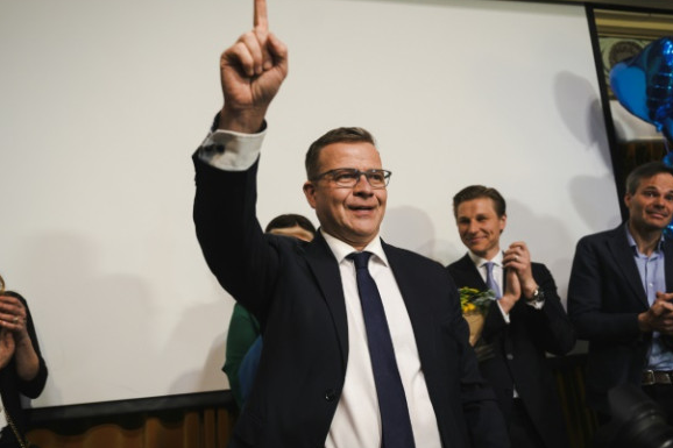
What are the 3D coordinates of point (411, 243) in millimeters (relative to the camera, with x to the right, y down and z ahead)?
(364, 96, 2967)

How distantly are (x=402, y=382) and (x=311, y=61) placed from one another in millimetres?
2118

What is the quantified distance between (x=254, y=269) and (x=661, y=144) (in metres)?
3.19

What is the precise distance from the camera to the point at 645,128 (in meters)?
3.62

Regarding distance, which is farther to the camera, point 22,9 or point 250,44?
point 22,9

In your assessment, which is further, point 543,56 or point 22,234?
point 543,56

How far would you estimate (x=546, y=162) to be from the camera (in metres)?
3.28

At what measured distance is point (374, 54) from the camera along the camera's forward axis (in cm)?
318

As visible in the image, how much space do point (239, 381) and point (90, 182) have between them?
1288mm

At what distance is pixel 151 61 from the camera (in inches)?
113

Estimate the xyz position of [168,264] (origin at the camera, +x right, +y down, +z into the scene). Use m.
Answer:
(-0.72, 0.17, 2.65)

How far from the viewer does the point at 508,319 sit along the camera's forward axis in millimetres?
2238

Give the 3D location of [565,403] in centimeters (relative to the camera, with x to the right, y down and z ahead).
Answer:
(114, 89, 303)

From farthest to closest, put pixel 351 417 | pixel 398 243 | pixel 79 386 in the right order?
1. pixel 398 243
2. pixel 79 386
3. pixel 351 417

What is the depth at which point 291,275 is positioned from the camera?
4.43 feet

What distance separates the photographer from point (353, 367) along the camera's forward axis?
1.31 m

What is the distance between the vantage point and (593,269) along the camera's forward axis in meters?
2.48

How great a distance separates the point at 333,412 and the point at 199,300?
155 cm

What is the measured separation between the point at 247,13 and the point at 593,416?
8.74 feet

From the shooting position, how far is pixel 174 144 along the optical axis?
109 inches

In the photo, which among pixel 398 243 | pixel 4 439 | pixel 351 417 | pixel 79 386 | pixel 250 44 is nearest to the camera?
pixel 250 44

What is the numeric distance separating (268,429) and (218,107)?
1.93 m
